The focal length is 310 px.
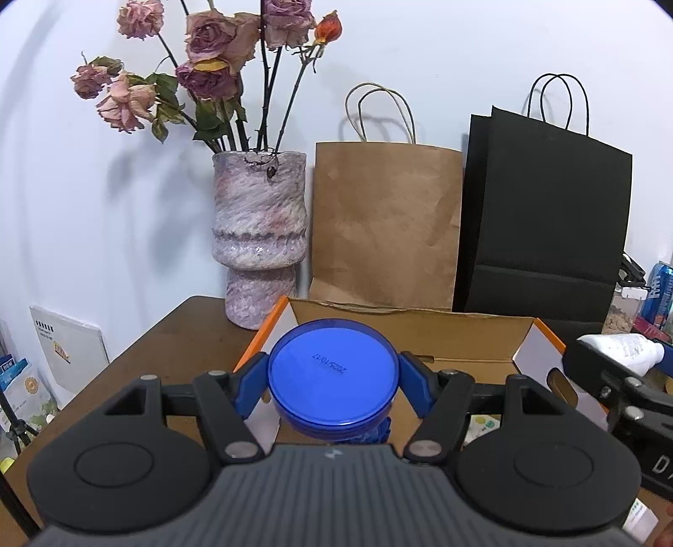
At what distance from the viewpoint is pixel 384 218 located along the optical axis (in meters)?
0.40

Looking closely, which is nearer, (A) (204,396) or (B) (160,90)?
(A) (204,396)

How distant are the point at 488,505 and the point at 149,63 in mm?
695

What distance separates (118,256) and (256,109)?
424 mm

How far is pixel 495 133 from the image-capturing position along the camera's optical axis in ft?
1.02

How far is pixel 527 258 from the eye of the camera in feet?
1.13

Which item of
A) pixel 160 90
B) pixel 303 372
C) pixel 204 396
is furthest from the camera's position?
pixel 160 90

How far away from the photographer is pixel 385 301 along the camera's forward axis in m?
0.42

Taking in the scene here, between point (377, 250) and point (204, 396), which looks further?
point (377, 250)

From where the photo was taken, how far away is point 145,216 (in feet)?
1.70

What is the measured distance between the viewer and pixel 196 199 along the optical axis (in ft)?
1.62

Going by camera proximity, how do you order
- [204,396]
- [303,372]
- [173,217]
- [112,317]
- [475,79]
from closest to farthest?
[204,396], [303,372], [475,79], [173,217], [112,317]

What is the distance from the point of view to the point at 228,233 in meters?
0.37

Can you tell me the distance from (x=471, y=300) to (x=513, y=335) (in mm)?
77

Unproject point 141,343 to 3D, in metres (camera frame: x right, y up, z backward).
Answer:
(-0.262, -0.084, -0.363)

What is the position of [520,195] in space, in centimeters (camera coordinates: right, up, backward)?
(22.8, 10.4, -32.6)

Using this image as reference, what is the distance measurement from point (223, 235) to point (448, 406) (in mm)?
356

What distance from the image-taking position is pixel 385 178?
39.1 cm

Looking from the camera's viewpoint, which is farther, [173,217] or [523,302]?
[173,217]

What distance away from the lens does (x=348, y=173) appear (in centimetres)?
40.6

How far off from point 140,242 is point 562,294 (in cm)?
73.1

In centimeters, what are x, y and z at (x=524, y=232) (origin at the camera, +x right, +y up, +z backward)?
(23.6, 6.1, -33.7)

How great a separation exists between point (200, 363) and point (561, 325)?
485 mm
